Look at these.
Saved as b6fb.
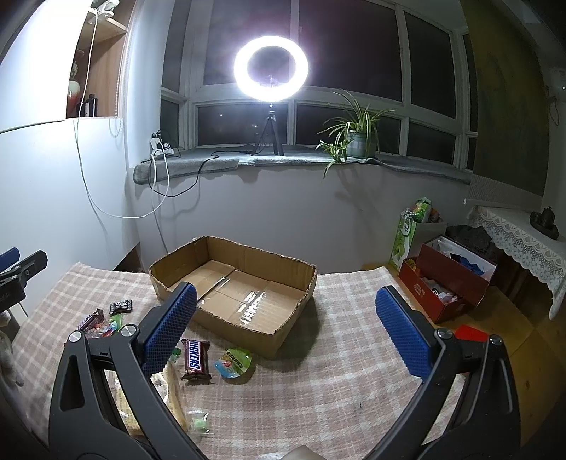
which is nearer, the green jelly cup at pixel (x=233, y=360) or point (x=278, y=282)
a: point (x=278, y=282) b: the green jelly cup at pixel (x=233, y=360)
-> b
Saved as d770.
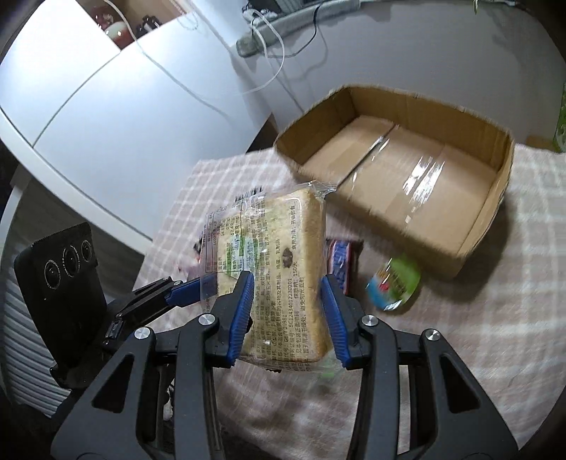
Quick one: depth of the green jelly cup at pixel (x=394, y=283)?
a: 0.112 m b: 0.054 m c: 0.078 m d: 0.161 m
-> d
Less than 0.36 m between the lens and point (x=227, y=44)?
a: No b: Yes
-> a
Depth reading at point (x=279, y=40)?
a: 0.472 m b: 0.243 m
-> a
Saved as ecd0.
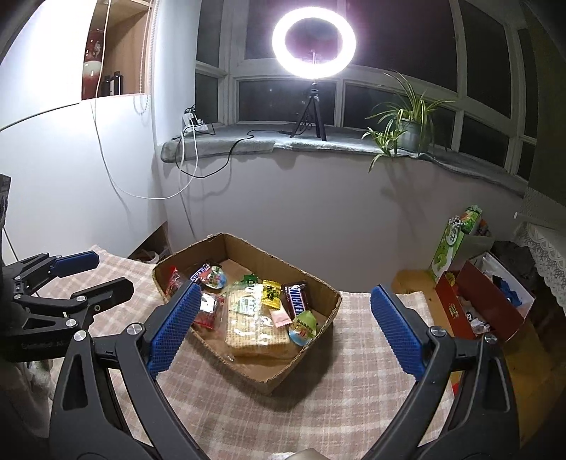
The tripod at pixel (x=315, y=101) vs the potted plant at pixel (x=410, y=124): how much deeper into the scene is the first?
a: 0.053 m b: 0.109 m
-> b
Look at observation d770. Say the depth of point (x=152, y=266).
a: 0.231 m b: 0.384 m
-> b
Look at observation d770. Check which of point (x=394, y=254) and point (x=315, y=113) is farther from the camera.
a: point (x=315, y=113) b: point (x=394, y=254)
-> a
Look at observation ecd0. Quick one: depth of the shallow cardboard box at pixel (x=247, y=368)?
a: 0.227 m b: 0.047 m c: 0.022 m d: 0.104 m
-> a
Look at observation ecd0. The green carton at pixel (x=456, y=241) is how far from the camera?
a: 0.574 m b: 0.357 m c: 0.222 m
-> a
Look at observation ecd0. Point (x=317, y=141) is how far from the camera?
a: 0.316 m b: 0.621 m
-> b
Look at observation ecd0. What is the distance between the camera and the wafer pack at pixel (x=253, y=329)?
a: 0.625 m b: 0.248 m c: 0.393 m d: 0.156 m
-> b
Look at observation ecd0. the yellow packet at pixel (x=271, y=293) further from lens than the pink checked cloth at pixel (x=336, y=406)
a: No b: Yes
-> b
